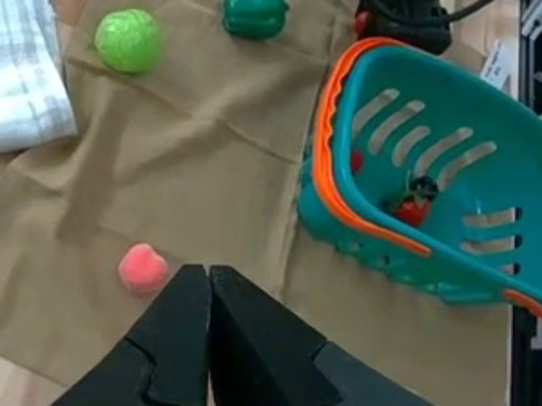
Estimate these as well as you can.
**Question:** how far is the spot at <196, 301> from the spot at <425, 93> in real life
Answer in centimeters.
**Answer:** I get 45.5 centimetres.

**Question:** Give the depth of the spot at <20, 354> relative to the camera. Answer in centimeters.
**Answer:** Somewhere near 35.1 centimetres.

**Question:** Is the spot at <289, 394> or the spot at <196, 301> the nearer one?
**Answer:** It's the spot at <289, 394>.

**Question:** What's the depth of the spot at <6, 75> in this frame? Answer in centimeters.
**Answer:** Close to 38.0 centimetres.

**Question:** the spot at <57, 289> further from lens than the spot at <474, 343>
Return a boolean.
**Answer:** false

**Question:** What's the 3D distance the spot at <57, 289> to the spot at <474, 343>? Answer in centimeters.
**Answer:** Close to 36.1 centimetres.

